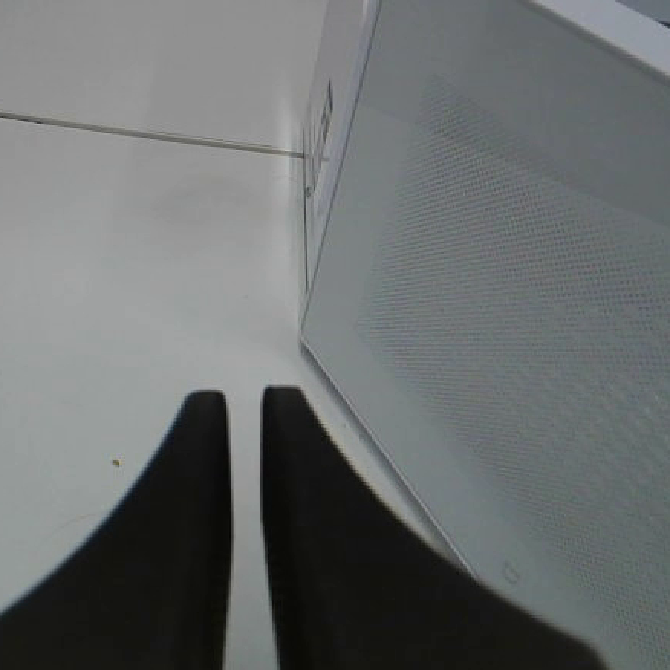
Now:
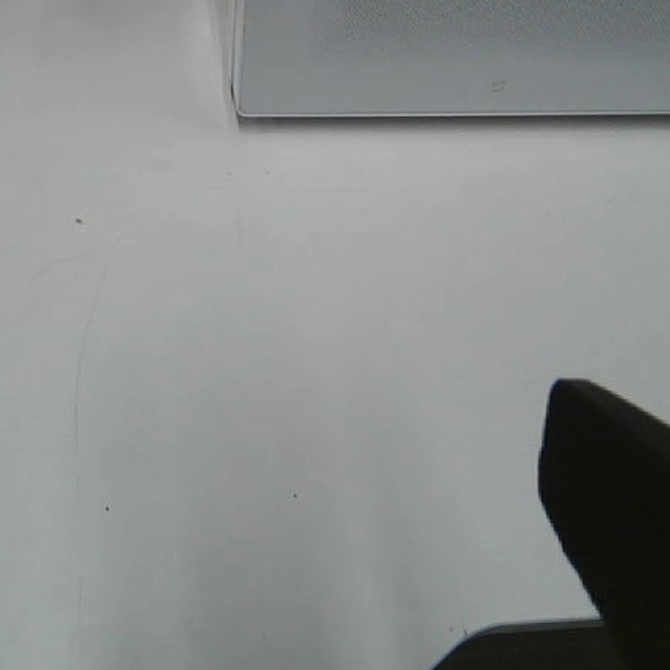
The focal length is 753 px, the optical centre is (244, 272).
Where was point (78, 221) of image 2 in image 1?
[115, 462]
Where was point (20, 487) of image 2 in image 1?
out of view
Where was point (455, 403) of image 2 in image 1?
out of view
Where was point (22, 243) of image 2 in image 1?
[44, 482]
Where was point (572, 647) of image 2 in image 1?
out of view
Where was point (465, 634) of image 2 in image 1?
out of view
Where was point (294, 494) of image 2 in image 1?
out of view
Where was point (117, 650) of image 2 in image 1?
out of view
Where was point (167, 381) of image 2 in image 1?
out of view
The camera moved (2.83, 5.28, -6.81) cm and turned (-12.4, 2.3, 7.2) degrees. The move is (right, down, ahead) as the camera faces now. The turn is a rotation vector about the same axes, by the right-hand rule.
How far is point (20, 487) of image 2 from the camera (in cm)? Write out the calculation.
In image 1: out of view, so can't triangulate
Estimated depth ≈ 37.3 cm
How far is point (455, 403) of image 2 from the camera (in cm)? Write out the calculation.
In image 1: out of view, so can't triangulate
Estimated depth ≈ 41.2 cm
